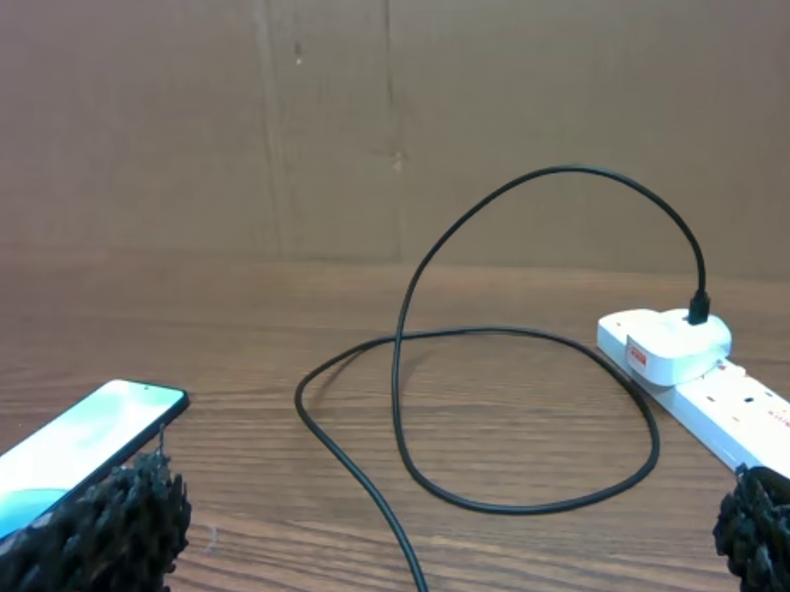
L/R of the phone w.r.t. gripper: left
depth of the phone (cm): 35.4
